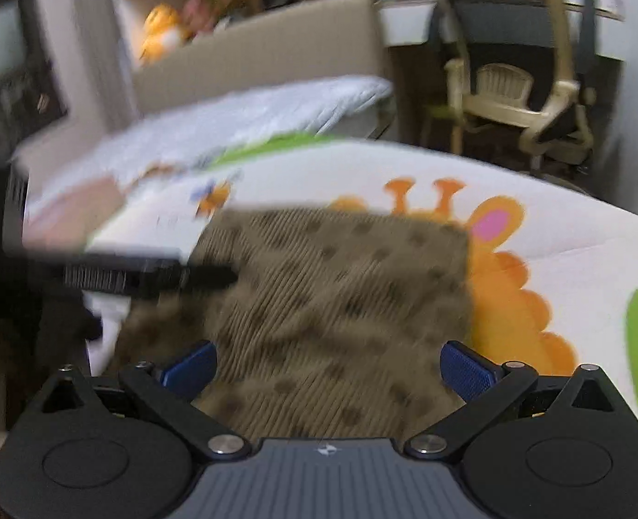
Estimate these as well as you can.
The distance from the camera to point (454,126) exceeds that to point (421,162) by 99.2 cm.
As the crow flies, point (454,126) to point (193,145) is 109.3 cm.
Point (533,264) has a depth from the camera of 22.4 cm.
Measured from the camera, point (121,137) sits behind point (175,149) by 59.8 cm.
The distance from point (421,162) to point (533,264) is 17.1 cm.
